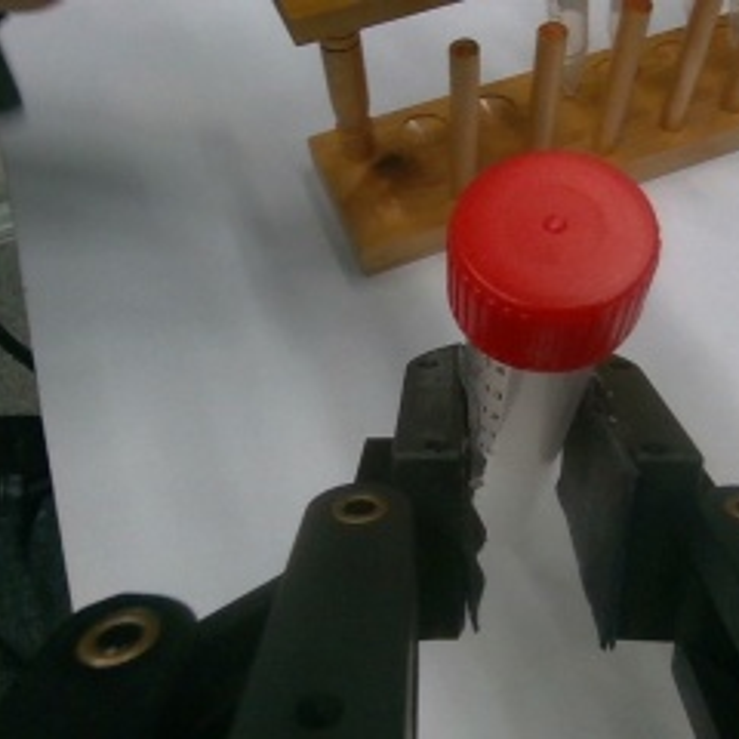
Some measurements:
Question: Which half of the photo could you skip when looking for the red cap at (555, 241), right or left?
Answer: Left.

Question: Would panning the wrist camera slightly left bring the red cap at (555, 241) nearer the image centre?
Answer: No.

